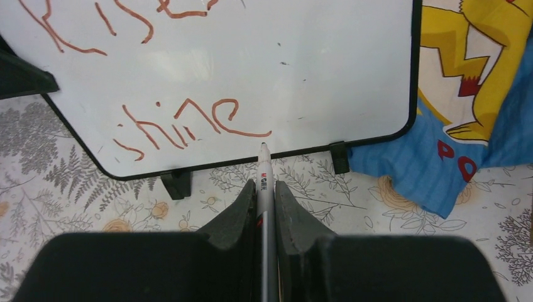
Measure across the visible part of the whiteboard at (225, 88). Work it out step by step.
Real size ≈ 28.0 cm
Edges: (60, 88), (410, 88)
Size in pixels = 410 − 60 = 350 px
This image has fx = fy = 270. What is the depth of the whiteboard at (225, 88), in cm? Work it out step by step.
Depth = focal length × real size / size in pixels = 270 × 28.0 / 350 = 21.6 cm
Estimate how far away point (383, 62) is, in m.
0.19
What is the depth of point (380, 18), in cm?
17.9
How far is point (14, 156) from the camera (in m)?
0.35
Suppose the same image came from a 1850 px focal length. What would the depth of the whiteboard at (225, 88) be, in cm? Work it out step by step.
Depth = focal length × real size / size in pixels = 1850 × 28.0 / 350 = 148.0 cm
